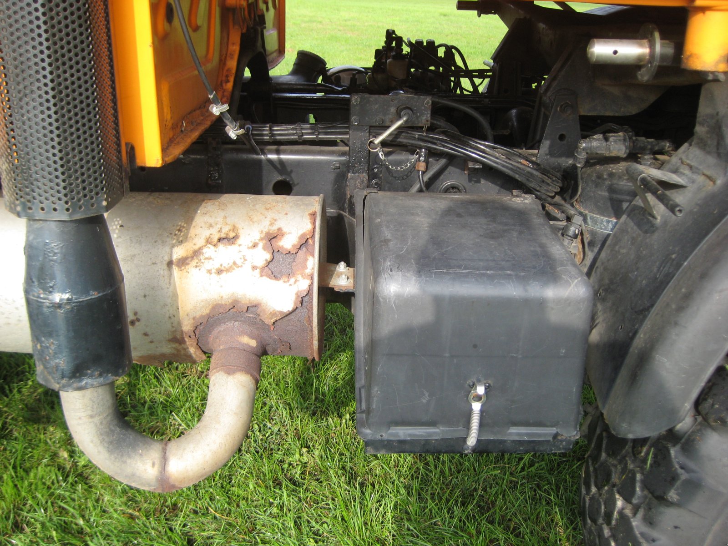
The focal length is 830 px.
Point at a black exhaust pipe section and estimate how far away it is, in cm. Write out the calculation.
Location: (76, 304)
Edge pixels: (65, 221), (86, 387)
Span in pixels = √((86 - 65)² + (387 - 221)²) = 167 px
Actual span ≈ 28.7 cm
Depth = focal length × actual span / span in pixels = 830 × 28.7 / 167 = 142.6 cm
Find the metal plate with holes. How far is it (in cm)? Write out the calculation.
Location: (389, 109)
Edge pixels: (351, 110), (431, 108)
Span in pixels = √((431 - 351)² + (110 - 108)²) = 80 px
Actual span ≈ 18.5 cm
Depth = focal length × actual span / span in pixels = 830 × 18.5 / 80 = 191.9 cm
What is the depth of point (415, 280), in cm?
144.4
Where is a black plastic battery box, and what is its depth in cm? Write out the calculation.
Location: (466, 323)
Edge pixels: (427, 194), (505, 450)
Span in pixels = √((505 - 427)² + (450 - 194)²) = 268 px
Actual span ≈ 48.3 cm
Depth = focal length × actual span / span in pixels = 830 × 48.3 / 268 = 149.6 cm
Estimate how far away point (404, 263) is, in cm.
147.7
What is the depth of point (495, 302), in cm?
143.4
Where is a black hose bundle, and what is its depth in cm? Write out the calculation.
Location: (431, 143)
Edge pixels: (254, 125), (562, 180)
Span in pixels = √((562 - 254)² + (180 - 125)²) = 313 px
Actual span ≈ 72.7 cm
Depth = focal length × actual span / span in pixels = 830 × 72.7 / 313 = 192.8 cm
